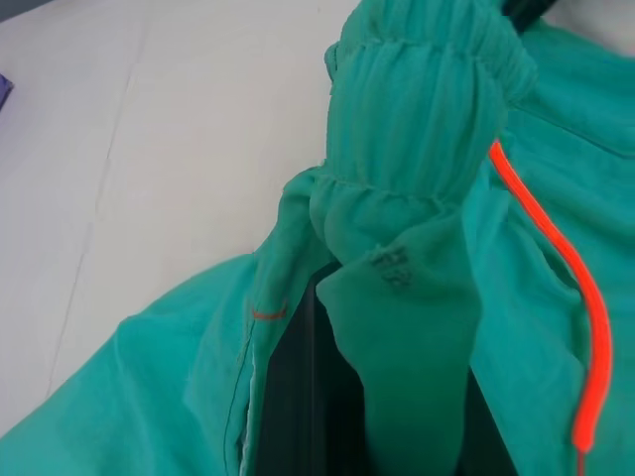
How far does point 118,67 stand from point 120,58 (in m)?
0.018

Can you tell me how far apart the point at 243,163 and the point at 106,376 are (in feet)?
0.479

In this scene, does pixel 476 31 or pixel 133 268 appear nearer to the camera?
pixel 476 31

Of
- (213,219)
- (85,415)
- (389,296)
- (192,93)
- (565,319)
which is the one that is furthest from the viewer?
(192,93)

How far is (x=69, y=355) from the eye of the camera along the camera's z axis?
0.227 m

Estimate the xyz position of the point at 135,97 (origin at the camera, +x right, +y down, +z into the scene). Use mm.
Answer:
(-164, -128, 352)

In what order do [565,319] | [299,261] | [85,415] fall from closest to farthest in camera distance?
[299,261], [565,319], [85,415]

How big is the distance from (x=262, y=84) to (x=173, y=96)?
0.089 meters

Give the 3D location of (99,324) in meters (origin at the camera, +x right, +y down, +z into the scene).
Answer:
(-0.130, 0.052, 0.232)

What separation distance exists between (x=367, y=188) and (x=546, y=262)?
10.4 centimetres

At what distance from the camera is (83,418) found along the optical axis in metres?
0.181

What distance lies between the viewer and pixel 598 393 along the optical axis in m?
0.115

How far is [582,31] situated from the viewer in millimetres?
205

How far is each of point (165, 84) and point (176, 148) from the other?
0.299 feet

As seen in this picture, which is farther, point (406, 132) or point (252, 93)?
point (252, 93)

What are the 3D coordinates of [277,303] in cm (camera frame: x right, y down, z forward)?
(-0.9, 1.5, 9.2)

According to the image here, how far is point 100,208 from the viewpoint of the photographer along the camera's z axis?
0.289 metres

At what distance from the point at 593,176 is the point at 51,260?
32.9cm

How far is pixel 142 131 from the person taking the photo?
0.320m

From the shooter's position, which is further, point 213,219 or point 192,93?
point 192,93

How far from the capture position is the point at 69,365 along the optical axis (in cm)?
22.4

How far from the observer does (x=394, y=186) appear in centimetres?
6.3

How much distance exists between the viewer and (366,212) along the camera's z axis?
0.208 ft
